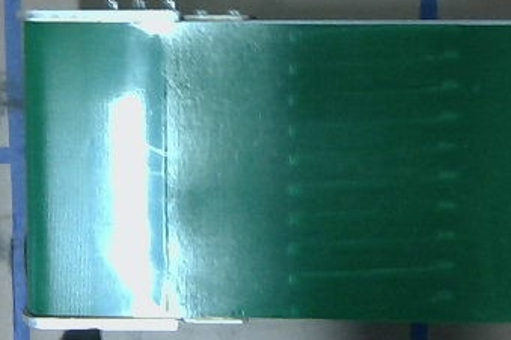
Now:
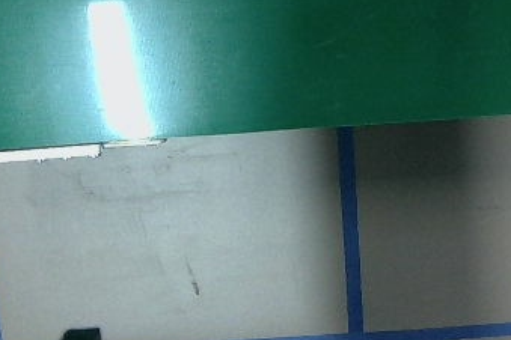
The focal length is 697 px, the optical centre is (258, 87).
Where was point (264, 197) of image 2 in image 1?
out of view
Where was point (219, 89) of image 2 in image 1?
[309, 275]
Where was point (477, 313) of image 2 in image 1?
out of view
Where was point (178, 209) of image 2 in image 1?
out of view
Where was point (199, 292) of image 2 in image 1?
out of view
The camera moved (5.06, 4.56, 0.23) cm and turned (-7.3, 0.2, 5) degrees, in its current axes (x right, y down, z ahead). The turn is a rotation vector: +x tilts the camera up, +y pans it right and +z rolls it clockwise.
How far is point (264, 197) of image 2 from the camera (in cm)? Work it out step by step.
In image 1: out of view, so can't triangulate
Estimated depth ≈ 44.1 cm
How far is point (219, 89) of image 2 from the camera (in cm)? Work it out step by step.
In image 1: (309, 275)
Lens distortion: small
Without the rotation = (309, 275) rotated by (7.3, -0.2, -5) degrees = (317, 178)
Shift in x = 317 - 219 = 98 px
Pixels from centre = 317 - 258 = 59 px
Depth = (focal length * move right - pixels from centre * move ahead) / shift = (697 * 5.06 - 59 * 0.23) / 98 = (3526.82 - 13.57) / 98 = 3513.25 / 98 = 35.8 cm
